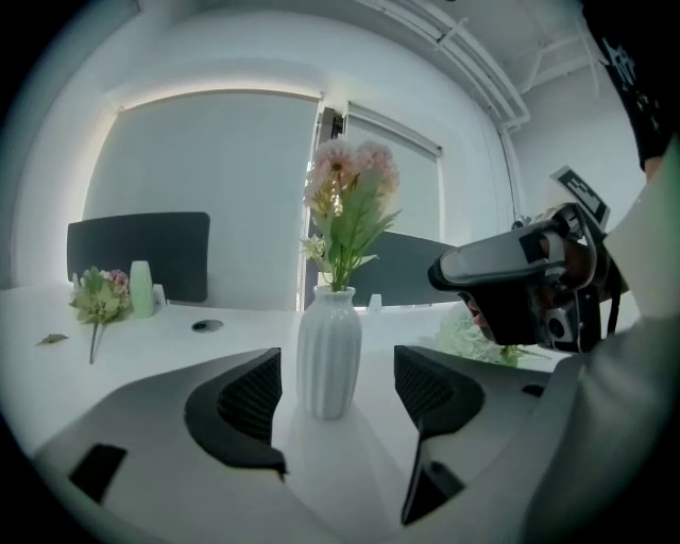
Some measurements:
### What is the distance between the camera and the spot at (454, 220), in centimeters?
It's roughly 81.2 cm from the lens.

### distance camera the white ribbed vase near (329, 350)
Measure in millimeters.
I'd estimate 119 mm.

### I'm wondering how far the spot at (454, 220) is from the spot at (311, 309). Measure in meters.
Roughly 1.038 m.

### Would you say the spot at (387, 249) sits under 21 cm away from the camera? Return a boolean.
False

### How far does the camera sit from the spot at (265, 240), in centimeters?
I'd say 54.3 cm.

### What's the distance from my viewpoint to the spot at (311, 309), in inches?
Roughly 5.2 in from the viewpoint.

